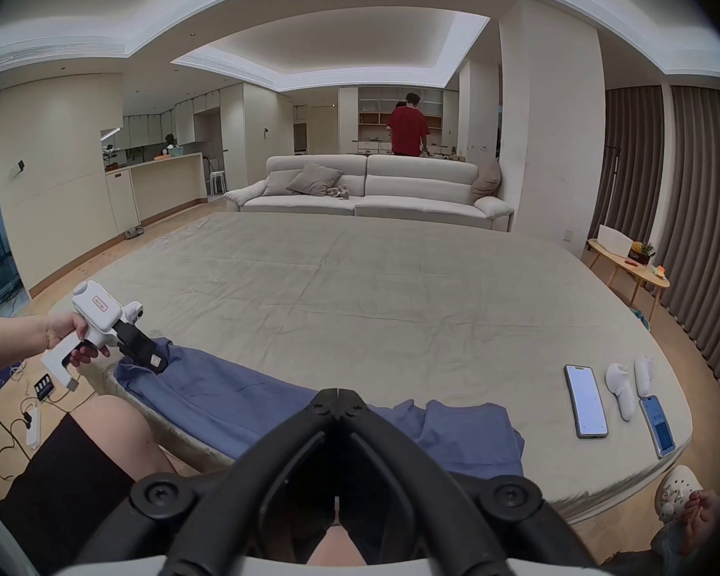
Pick the farther one: the surface at column 368, row 347 or the surface at column 535, row 191.

surface at column 535, row 191

quick check: the surface at column 337, row 344 or the surface at column 546, row 282 closer to cam?

surface at column 337, row 344

Can you tell if the surface at column 135, row 371 is closer to the camera than the surface at column 328, row 157?

Yes

In the actual world, the surface at column 135, row 371 is how far from the surface at column 368, row 347, in centimeters? Roughly is fine. Leave out the unit.

43

Please report the distance between the lens and the surface at column 473, row 356. Measure in centimeters. Roughly is fine. Leave out the unit.

44

What distance separates the surface at column 546, row 282 from the surface at column 473, row 356, in centimeters? Roughly is fine. Leave out the unit.

49

